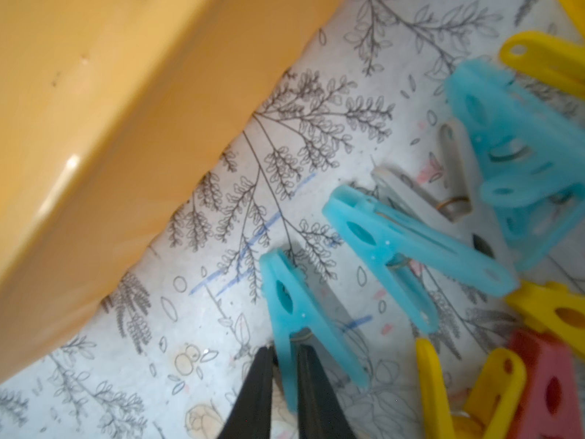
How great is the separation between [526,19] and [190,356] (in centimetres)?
17.4

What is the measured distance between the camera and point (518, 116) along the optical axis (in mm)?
72

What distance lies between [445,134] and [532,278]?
0.188 feet

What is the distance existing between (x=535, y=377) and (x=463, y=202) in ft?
0.184

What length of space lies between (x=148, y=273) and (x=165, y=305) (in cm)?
1.5

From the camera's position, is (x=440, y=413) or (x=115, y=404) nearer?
(x=440, y=413)

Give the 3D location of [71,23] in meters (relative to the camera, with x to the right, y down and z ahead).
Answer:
(-0.093, -0.076, 0.100)

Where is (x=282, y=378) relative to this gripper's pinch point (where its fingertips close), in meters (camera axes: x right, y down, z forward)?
(-0.001, 0.007, 0.000)

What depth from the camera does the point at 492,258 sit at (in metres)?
0.076

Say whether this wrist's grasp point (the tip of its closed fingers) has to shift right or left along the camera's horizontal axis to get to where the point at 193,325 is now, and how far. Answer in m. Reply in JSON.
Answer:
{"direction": "left", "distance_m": 0.040}

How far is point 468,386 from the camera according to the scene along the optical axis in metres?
0.094

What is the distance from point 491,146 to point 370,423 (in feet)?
0.336

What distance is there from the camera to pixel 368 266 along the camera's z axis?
8.6cm

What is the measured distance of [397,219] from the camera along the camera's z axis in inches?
3.21

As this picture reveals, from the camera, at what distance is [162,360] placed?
0.105 meters

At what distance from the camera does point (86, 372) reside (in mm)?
109

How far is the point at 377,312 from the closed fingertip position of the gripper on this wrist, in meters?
0.039

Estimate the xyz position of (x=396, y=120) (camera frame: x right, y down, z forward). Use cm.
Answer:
(3.9, -3.4, 9.3)

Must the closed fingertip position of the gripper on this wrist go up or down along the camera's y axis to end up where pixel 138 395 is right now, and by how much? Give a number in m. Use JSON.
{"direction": "down", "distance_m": 0.022}

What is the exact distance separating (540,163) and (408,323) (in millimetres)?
62

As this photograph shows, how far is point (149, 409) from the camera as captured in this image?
0.106m

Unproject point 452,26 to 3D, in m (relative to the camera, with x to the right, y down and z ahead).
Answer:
(0.057, -0.065, 0.091)

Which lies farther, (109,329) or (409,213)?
(109,329)

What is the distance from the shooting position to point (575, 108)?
0.289 feet

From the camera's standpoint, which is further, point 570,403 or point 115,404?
point 115,404
